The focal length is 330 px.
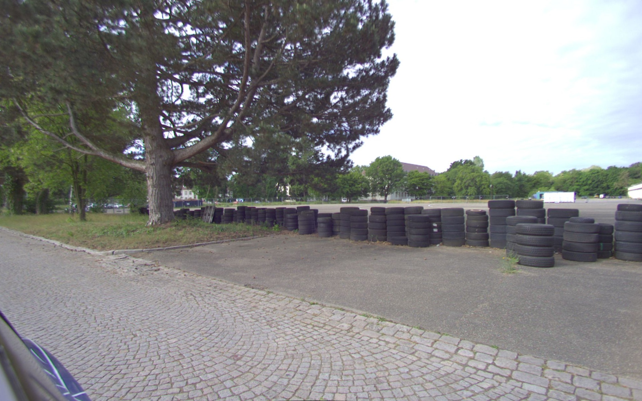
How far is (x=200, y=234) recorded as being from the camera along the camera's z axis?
12408 mm

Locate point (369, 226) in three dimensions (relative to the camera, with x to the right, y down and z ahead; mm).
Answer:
(1885, 922, 11664)

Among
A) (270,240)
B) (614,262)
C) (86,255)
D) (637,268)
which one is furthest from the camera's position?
(270,240)

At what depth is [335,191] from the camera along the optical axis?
16.4 meters

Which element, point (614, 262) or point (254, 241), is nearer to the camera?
point (614, 262)

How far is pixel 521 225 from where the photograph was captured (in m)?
7.50

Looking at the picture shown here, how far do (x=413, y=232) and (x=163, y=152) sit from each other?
1056 centimetres

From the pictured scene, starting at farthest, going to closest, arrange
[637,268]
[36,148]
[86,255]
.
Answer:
[36,148] → [86,255] → [637,268]

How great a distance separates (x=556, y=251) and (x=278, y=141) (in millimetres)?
6435

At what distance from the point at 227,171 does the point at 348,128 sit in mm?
5458

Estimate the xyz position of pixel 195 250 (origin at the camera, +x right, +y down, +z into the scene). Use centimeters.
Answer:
(-376, 156, 1038)

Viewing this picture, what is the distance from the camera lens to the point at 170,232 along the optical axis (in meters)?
12.5

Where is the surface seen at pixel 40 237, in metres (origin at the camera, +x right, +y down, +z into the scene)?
(-12.93, 1.75, 15.67)

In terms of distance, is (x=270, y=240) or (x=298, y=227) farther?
(x=298, y=227)

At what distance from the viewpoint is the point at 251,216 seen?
61.8ft

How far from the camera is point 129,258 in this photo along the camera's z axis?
9.02 metres

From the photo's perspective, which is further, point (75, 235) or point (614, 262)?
point (75, 235)

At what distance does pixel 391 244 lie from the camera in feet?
35.4

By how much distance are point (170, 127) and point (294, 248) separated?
1063 cm

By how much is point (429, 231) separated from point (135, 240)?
934 centimetres

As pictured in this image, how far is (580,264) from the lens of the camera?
22.0 feet

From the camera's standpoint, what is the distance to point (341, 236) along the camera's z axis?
41.3ft

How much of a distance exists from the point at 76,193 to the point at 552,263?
1125 inches
